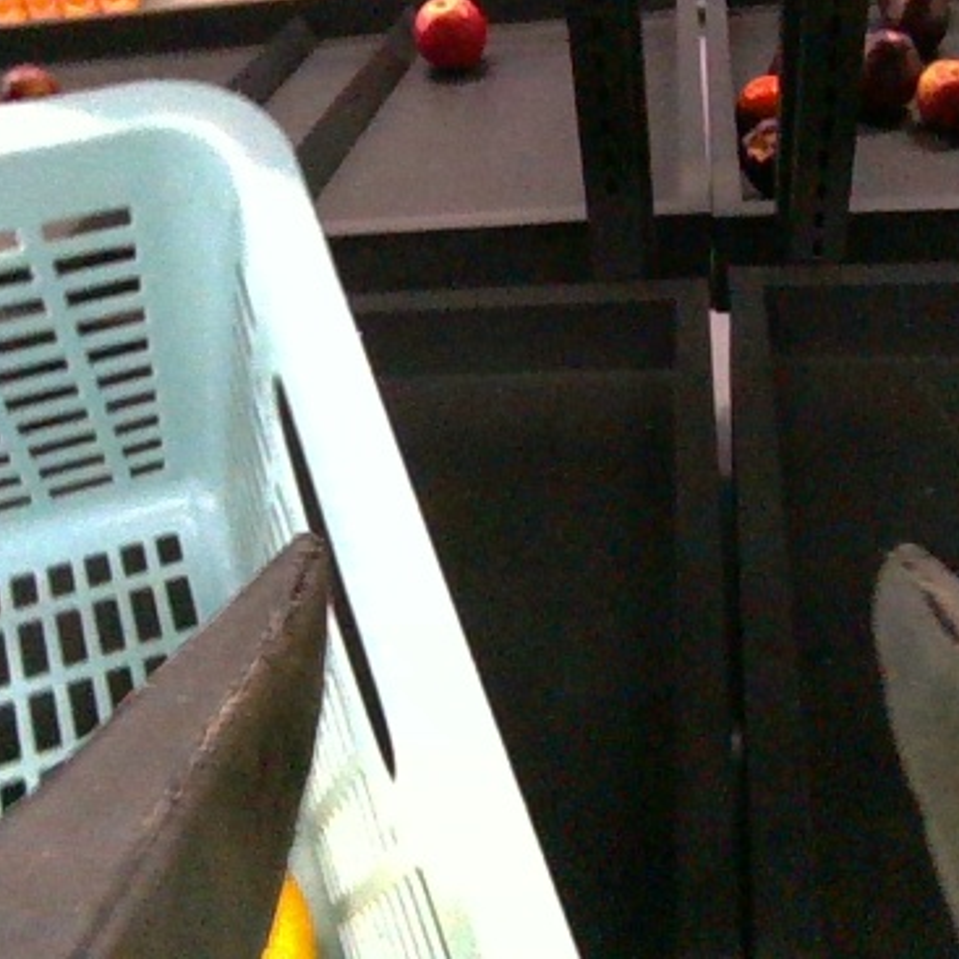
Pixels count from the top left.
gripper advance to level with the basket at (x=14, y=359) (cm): 20.8
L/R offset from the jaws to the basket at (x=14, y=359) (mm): left: 171
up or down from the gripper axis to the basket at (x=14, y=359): down
